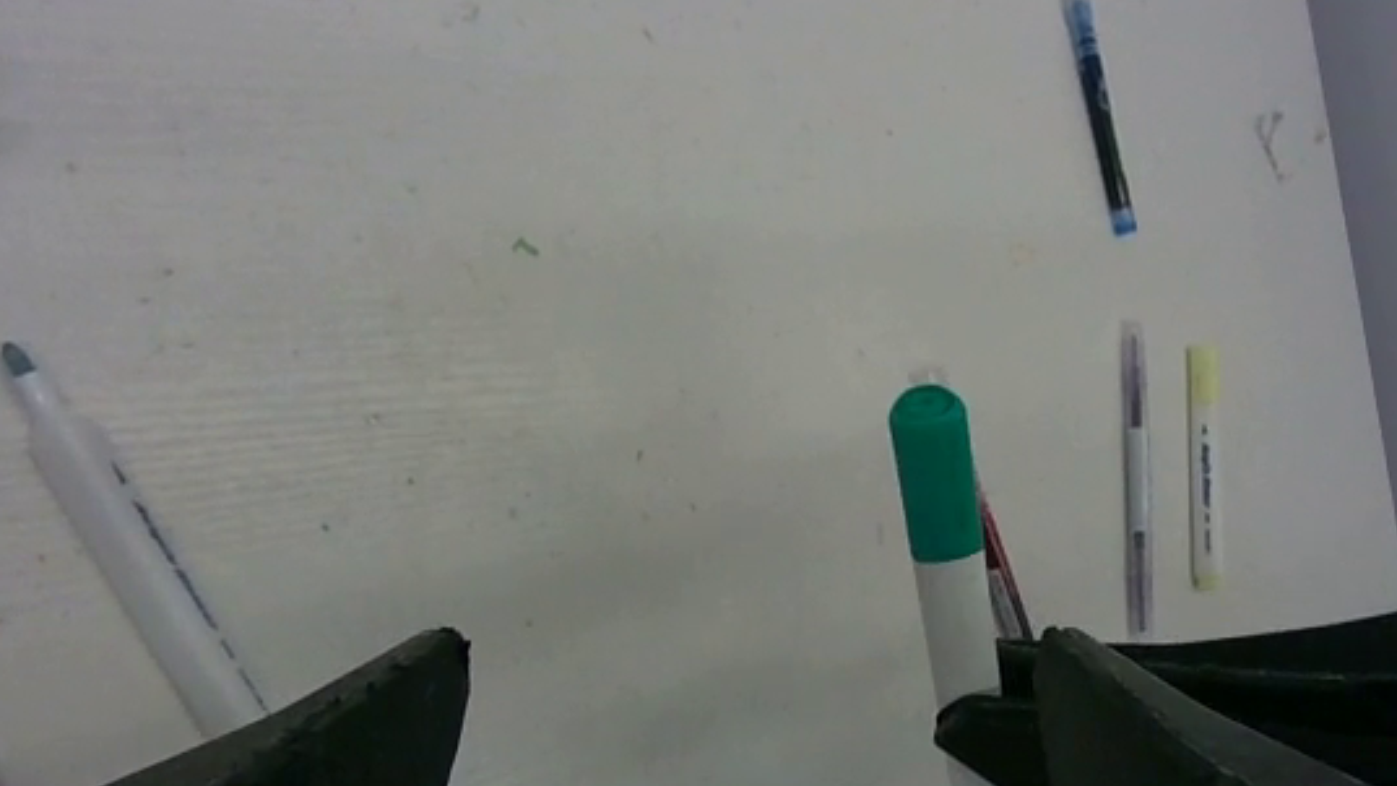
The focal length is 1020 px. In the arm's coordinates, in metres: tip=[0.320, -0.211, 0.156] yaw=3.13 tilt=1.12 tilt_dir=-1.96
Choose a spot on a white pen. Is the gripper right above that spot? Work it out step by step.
White pen: at (79, 464)
Going straight down, the gripper lands at: (431, 640)
Error right in the picture ≈ -0.079 m
Error up in the picture ≈ 0.038 m
Picture right, in the arm's axes = (cos(yaw), sin(yaw)) = (cos(3.13), sin(3.13)) = (-1.000, 0.012)
Picture up, in the arm's axes = (-sin(yaw), cos(yaw)) = (-0.012, -1.000)
Move = error right · picture right + error up · picture up = -0.079 · (-1.000, 0.012) + 0.038 · (-0.012, -1.000) = (0.079, -0.039) m
Target = tip + move = (0.320, -0.211) + (0.079, -0.039) = (0.399, -0.250) m
Distance to move = √(0.079² + (-0.039)²) = 0.088 m
Lined up (within 0.02 m)? 0.088 ≥ 0.02, so no
